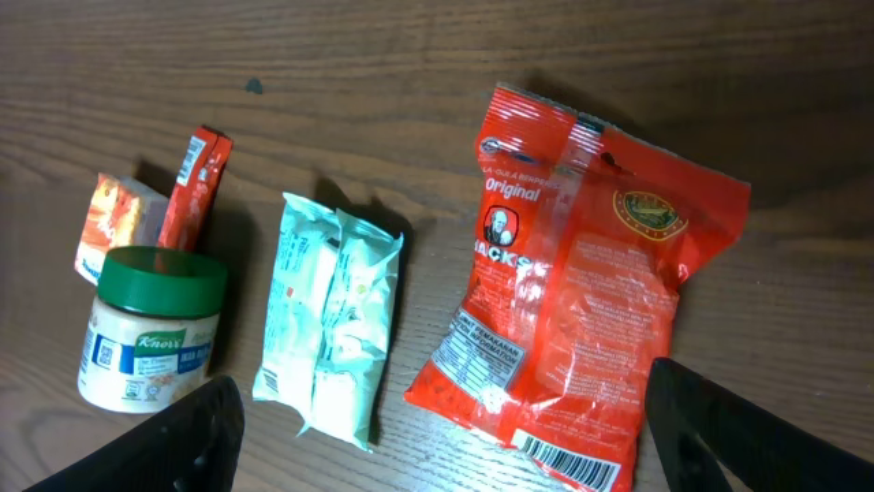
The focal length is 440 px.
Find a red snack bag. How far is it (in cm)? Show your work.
Position in the image: (608, 217)
Opposite edges: (498, 440), (629, 136)
Size in the image = √((629 − 498)² + (440 − 136)²) = 331 px
Actual size ≈ 14.1 cm
Depth = focal length × actual size / size in the image = 440 × 14.1 / 331 = 18.7 cm
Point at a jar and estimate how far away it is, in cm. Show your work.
Position in the image: (153, 321)
Opposite edges: (133, 412), (169, 251)
Size in the image = √((169 − 133)² + (412 − 251)²) = 165 px
Actual size ≈ 9.3 cm
Depth = focal length × actual size / size in the image = 440 × 9.3 / 165 = 24.8 cm
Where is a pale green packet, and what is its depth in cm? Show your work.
Position in the image: (329, 390)
Opposite edges: (311, 427), (346, 214)
Size in the image = √((346 − 311)² + (427 − 214)²) = 216 px
Actual size ≈ 11.7 cm
Depth = focal length × actual size / size in the image = 440 × 11.7 / 216 = 23.8 cm
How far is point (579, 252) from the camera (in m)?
0.170
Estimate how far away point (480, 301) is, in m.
0.196
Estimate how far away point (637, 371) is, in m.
0.167
